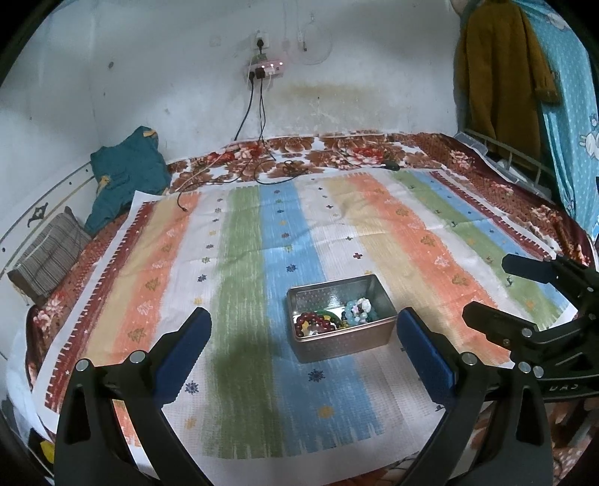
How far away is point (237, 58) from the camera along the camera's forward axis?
0.77 metres

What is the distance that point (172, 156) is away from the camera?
1.00 m

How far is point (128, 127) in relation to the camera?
834 mm

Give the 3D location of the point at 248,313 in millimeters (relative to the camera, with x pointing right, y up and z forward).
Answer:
(-94, -114, 369)

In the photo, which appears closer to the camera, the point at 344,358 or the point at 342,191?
the point at 344,358

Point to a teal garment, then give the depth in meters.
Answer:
[127, 176], 0.721 meters

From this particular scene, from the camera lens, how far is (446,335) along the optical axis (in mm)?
302

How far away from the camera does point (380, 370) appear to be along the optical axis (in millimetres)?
272

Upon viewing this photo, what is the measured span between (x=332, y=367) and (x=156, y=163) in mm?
1073

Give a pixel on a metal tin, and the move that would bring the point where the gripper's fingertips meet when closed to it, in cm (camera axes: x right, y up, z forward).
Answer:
(343,338), offset (5.1, -8.4, 14.6)

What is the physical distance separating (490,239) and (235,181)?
897mm

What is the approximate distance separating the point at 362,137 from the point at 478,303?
113.0 centimetres

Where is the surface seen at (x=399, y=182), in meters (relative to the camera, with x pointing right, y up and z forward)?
(0.354, 0.237, 0.777)

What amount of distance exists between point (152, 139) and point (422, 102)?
1.47m

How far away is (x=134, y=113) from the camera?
2.616ft

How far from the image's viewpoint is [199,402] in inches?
9.44

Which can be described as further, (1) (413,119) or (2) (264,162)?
(1) (413,119)

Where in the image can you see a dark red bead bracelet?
(313, 323)

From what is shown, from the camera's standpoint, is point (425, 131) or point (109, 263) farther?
point (425, 131)

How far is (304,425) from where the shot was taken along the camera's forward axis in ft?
0.71

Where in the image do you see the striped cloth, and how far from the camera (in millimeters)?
[243, 262], 477 millimeters

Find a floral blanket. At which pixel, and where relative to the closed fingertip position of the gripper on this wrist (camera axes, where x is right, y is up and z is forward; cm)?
(337, 150), offset (15.6, 47.8, 85.4)
